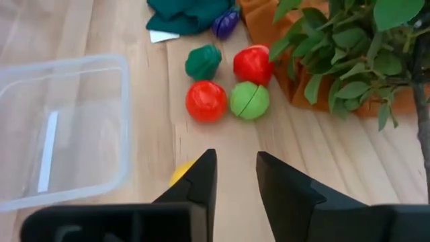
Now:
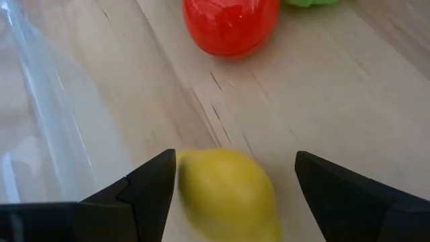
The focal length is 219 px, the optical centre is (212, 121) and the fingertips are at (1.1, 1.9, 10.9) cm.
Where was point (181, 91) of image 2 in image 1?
[169, 124]
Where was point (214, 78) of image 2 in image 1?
[187, 125]
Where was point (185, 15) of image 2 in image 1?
[186, 97]
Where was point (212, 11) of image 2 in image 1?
[199, 101]
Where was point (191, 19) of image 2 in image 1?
[189, 100]
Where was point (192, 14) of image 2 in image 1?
[190, 99]
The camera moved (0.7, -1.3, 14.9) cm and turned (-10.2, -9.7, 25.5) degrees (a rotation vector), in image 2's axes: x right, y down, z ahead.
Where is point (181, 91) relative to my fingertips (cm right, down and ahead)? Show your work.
Same point in image 1: (169, 124)
Lens distortion: small
Corrected for the turn = (169, 124) rotated by (10.2, 9.7, -25.5) degrees = (202, 96)
Shift in x = 202 - 181 = 21 px
Pixels from centre = 202 - 212 = -10 px
Depth = (focal length * move right - pixels from centre * move ahead) / shift = (219 * 0.7 - (-10) * 14.9) / 21 = (153.3 - (-149)) / 21 = 302.3 / 21 = 14.4 cm
Right of the camera = (x - centre x) * depth / focal length = (181 - 212) * 14.4 / 219 = -2.0 cm
Down from the camera = (y - centre y) * depth / focal length = (91 - 121) * 14.4 / 219 = -2.0 cm
From the fingertips = (right, down, depth) - fingertips = (-2.0, -2.0, 14.4) - (1.1, 1.9, 10.9) = (-3.1, -3.9, 3.5) cm
Between the fingers? no
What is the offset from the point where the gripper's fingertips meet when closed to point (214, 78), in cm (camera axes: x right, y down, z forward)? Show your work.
Same point in image 1: (187, 125)
Lens distortion: small, but there's too little parallax to triangulate reliably
Depth by eye ~ 14.6 cm
Right of the camera = (x - centre x) * depth / focal length = (214 - 212) * 14.6 / 219 = 0.1 cm
Down from the camera = (y - centre y) * depth / focal length = (78 - 121) * 14.6 / 219 = -2.9 cm
From the fingertips = (right, down, depth) - fingertips = (0.1, -2.9, 14.6) - (1.1, 1.9, 10.9) = (-1.0, -4.8, 3.7) cm
Between the fingers? no
